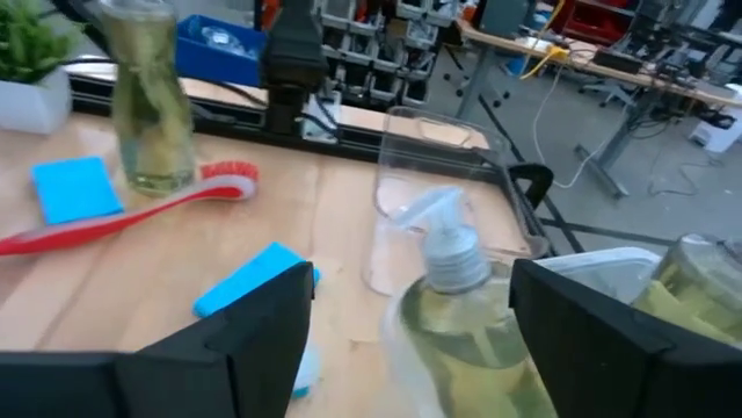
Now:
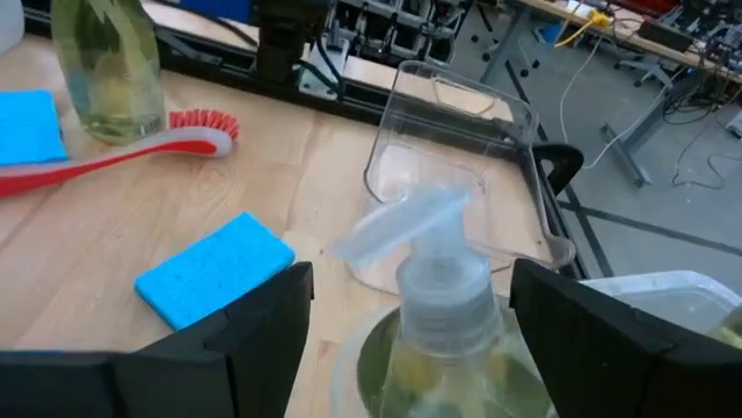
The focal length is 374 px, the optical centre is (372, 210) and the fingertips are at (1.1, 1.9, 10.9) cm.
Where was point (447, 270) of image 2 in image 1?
[450, 235]
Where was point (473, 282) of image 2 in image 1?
[467, 241]
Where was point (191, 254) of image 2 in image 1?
[236, 279]
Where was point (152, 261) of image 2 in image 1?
[204, 287]
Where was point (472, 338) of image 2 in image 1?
[471, 280]
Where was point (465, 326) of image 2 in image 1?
[466, 272]
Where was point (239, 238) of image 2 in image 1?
[273, 263]
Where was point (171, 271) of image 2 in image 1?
[221, 293]
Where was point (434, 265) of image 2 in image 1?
[442, 232]
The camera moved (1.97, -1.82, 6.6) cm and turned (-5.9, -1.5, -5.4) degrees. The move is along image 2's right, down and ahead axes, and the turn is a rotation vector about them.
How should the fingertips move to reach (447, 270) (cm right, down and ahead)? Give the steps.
In image 1: (450, 235)
Lens distortion: small
Without the rotation = (450, 235) rotated by (5.9, 1.5, 5.4) degrees = (459, 204)
Shift in y = 204 - 270 = -66 px
Pixels from centre = 204 - 210 = -6 px
Depth = (focal length * move down - pixels from centre * move ahead) / shift = (374 * (-1.82) - (-6) * 6.6) / (-66) = (-680.68 - (-39.6)) / (-66) = -641.08 / (-66) = 9.7 cm
Right of the camera = (x - centre x) * depth / focal length = (447 - 372) * 9.7 / 374 = 1.9 cm
Down from the camera = (y - centre y) * depth / focal length = (270 - 210) * 9.7 / 374 = 1.6 cm
Offset = (right, down, depth) - fingertips = (1.9, 1.6, 9.7) - (1.1, 1.9, 10.9) = (0.8, -0.3, -1.2) cm
Between the fingers? yes
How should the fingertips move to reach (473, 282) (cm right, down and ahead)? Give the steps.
In image 1: (467, 241)
Lens distortion: small
Without the rotation = (467, 241) rotated by (5.9, 1.5, 5.4) degrees = (475, 212)
Shift in y = 212 - 282 = -70 px
Pixels from centre = 212 - 210 = 2 px
Depth = (focal length * move down - pixels from centre * move ahead) / shift = (374 * (-1.82) - 2 * 6.6) / (-70) = (-680.68 - 13.2) / (-70) = -693.88 / (-70) = 9.9 cm
Right of the camera = (x - centre x) * depth / focal length = (473 - 372) * 9.9 / 374 = 2.7 cm
Down from the camera = (y - centre y) * depth / focal length = (282 - 210) * 9.9 / 374 = 1.9 cm
Offset = (right, down, depth) - fingertips = (2.7, 1.9, 9.9) - (1.1, 1.9, 10.9) = (1.6, 0.0, -1.0) cm
Between the fingers? yes
